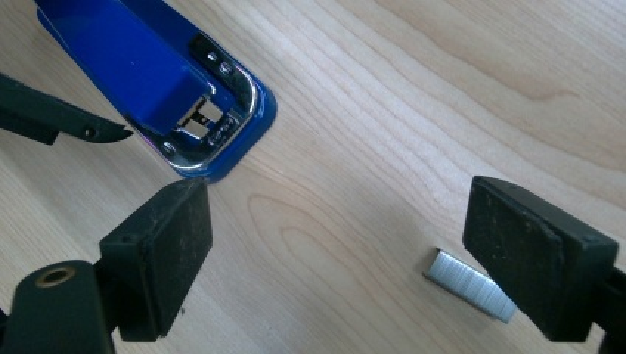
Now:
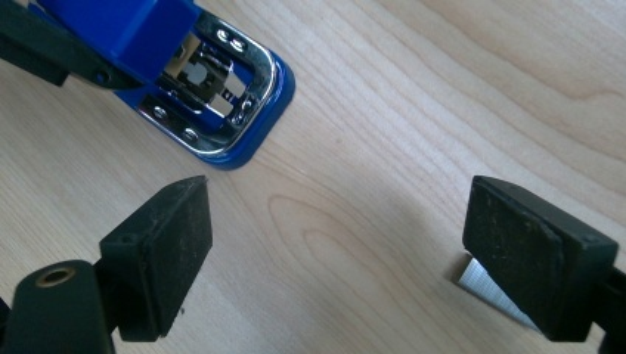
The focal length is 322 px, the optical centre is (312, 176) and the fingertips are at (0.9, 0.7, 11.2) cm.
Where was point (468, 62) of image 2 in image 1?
[435, 66]
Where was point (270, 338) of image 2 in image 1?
[250, 332]
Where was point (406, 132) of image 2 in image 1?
[378, 132]
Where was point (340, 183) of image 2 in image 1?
[315, 182]
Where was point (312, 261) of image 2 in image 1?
[289, 257]
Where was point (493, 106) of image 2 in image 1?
[459, 108]
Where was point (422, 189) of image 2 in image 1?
[393, 187]
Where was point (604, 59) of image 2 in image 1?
[561, 63]
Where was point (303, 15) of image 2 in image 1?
[280, 24]
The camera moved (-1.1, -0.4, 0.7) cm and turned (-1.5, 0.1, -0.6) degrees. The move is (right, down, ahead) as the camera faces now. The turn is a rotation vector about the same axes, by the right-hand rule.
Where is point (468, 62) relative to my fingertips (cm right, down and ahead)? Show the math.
Match in image 1: (435, 66)
Lens distortion: small
Corrected for the turn = (435, 66) rotated by (1.5, -0.1, 0.6) degrees = (437, 58)
Parallax in x = 437 - 468 = -31 px
Pixels from centre = 437 - 312 = 125 px
Depth = (focal length · move right - pixels from centre · move ahead) / parallax = (322 · (-1.1) - 125 · 0.7) / (-31) = (-354.2 - 87.5) / (-31) = -441.7 / (-31) = 14.2 cm
Right of the camera = (x - centre x) · depth / focal length = (468 - 312) · 14.2 / 322 = 6.9 cm
Down from the camera = (y - centre y) · depth / focal length = (62 - 176) · 14.2 / 322 = -5.0 cm
Offset = (right, down, depth) - fingertips = (6.9, -5.0, 14.2) - (0.9, 0.7, 11.2) = (6.0, -5.7, 3.0) cm
If I closed now, would that point be between the fingertips? no
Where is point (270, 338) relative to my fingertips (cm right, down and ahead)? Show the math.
Match in image 1: (250, 332)
Lens distortion: small
Corrected for the turn = (250, 332) rotated by (1.5, -0.1, 0.6) degrees = (249, 321)
Parallax in x = 249 - 270 = -21 px
Pixels from centre = 249 - 312 = -63 px
Depth = (focal length · move right - pixels from centre · move ahead) / parallax = (322 · (-1.1) - (-63) · 0.7) / (-21) = (-354.2 - (-44.1)) / (-21) = -310.1 / (-21) = 14.8 cm
Right of the camera = (x - centre x) · depth / focal length = (270 - 312) · 14.8 / 322 = -1.9 cm
Down from the camera = (y - centre y) · depth / focal length = (338 - 176) · 14.8 / 322 = 7.4 cm
Offset = (right, down, depth) - fingertips = (-1.9, 7.4, 14.8) - (0.9, 0.7, 11.2) = (-2.8, 6.7, 3.6) cm
If I closed now, would that point be between the fingertips? no
